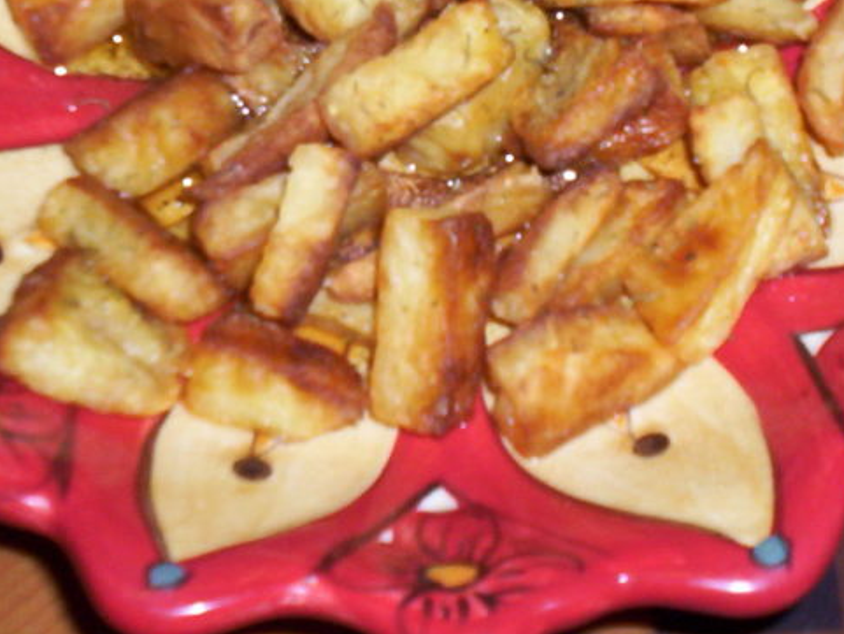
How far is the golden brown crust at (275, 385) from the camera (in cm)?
28.0
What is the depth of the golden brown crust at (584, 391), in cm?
28.1
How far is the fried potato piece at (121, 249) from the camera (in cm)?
29.7
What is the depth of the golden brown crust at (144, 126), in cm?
30.6
